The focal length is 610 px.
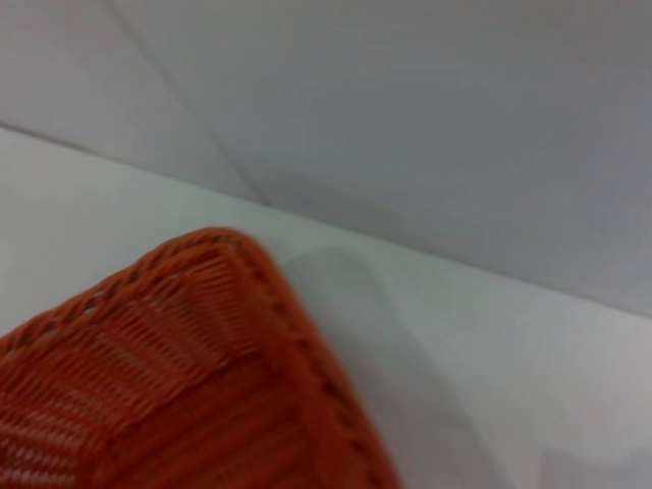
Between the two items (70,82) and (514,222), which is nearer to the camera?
(514,222)

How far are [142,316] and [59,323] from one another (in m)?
0.040

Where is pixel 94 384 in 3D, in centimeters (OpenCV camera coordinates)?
(-13.5, 7.8, 35.1)

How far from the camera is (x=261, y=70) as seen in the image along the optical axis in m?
0.265

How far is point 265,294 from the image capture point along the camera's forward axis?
295 millimetres

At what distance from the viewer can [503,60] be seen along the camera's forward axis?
194 mm

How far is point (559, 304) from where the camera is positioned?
33.8 centimetres

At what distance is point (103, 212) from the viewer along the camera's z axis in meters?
0.475

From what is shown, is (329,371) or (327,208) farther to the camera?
(327,208)

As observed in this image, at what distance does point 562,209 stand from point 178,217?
0.282m

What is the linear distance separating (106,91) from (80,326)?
0.143 metres

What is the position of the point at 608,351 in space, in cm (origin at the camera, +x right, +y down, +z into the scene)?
(14.1, 5.4, 31.9)

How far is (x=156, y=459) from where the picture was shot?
36.0 centimetres

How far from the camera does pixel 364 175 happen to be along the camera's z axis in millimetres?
314

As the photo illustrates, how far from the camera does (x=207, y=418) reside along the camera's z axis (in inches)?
14.24

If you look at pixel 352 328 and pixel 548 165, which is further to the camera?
pixel 352 328

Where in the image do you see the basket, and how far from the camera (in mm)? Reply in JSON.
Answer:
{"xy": [205, 357], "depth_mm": 367}

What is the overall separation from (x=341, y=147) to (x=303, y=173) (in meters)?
0.056
